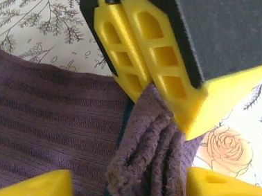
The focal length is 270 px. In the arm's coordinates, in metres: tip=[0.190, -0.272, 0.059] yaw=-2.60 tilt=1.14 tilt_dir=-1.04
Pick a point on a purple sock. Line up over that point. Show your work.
Purple sock: pixel (15, 125)
Going straight down, the gripper lands at: (126, 182)
Gap right in the image ≈ -0.057 m
Gap up in the image ≈ 0.040 m
Image right, in the arm's axes = (cos(yaw), sin(yaw)) = (cos(-2.60), sin(-2.60)) = (-0.857, -0.516)
Image up, in the arm's axes = (-sin(yaw), cos(yaw)) = (0.516, -0.857)
Move = gap right × image right + gap up × image up = -0.057 × (-0.857, -0.516) + 0.040 × (0.516, -0.857) = (0.069, -0.005) m
New position = tip + move = (0.190, -0.272) + (0.069, -0.005) = (0.259, -0.277) m
Length of the move = √(0.069² + (-0.005)²) = 0.069 m
Already lined up (within 0.02 m)? 0.069 ≥ 0.02, so no
